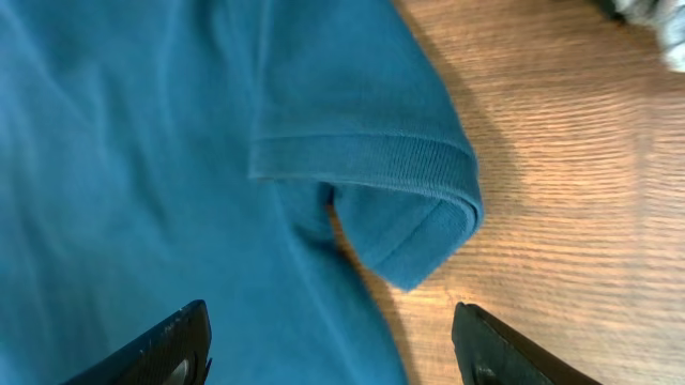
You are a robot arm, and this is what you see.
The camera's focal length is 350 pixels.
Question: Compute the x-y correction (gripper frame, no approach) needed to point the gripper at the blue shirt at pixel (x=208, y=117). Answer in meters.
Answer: 0.078m left, 0.026m up.

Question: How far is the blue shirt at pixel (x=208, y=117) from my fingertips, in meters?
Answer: 0.155m.

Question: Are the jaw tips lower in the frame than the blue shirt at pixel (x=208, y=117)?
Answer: Yes.

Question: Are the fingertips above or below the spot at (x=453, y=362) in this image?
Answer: Above.

